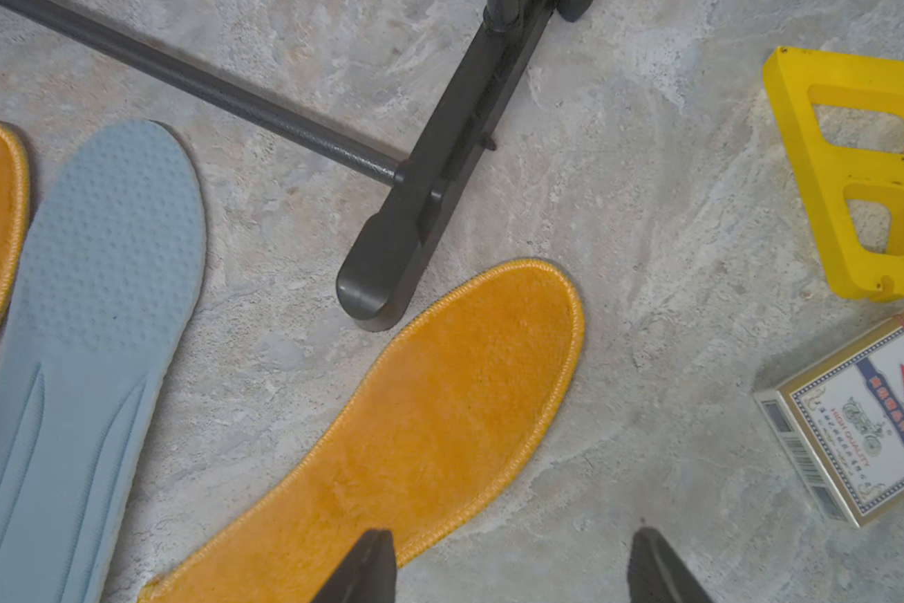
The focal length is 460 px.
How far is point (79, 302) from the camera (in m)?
0.22
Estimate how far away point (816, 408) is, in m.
0.20
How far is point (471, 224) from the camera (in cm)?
24.0
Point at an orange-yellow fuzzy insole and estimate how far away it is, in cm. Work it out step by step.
Pixel: (437, 433)
Edges: (314, 447), (419, 552)
Span in pixels = √((419 - 314)² + (552 - 447)²) = 148 px
True span ≈ 6.2 cm
Depth = focal length · true span / span in pixels = 460 · 6.2 / 148 = 19.3 cm
